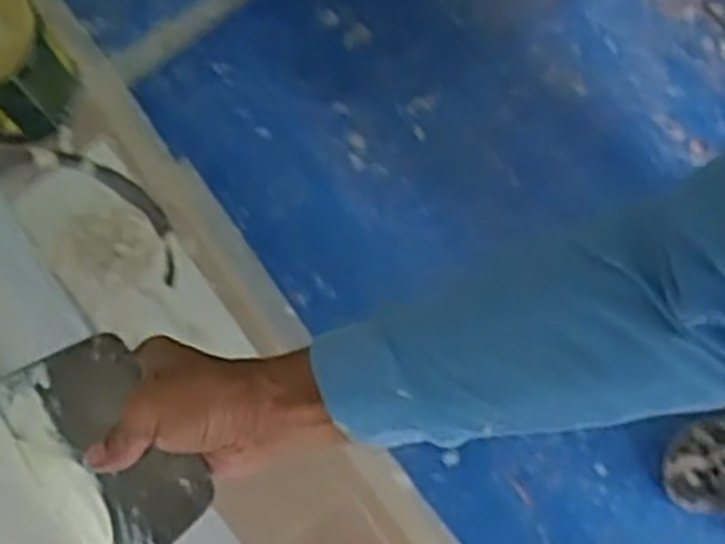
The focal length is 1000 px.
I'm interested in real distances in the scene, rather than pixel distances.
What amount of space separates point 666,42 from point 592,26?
10.8 centimetres

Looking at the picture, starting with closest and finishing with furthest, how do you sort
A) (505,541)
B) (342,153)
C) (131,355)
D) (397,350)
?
(397,350) → (131,355) → (505,541) → (342,153)

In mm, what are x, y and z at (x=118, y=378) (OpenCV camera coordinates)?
(-138, 60, 559)

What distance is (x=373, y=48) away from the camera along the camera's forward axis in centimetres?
148.8

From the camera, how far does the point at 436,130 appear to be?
144.5 centimetres

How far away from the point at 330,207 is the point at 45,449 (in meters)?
0.848

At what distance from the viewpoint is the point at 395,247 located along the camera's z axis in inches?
54.38

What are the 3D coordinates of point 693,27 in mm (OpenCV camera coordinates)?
(478, -353, 1471)

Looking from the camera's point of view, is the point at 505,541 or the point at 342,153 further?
the point at 342,153

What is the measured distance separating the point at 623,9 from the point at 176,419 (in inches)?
46.01

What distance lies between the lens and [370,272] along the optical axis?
1.381 m

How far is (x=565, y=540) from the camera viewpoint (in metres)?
1.293

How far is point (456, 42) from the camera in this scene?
1481 mm

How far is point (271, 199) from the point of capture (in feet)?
4.596

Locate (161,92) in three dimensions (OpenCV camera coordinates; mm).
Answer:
(-288, -256, 1428)

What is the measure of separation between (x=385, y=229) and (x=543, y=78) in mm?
328

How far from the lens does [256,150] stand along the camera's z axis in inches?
55.85

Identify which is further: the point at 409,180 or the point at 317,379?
the point at 409,180

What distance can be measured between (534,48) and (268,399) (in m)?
1.070

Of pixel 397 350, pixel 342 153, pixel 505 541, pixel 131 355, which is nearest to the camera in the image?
pixel 397 350

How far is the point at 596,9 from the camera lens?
4.836ft

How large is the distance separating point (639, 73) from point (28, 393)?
3.684ft

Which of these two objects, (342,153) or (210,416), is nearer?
(210,416)
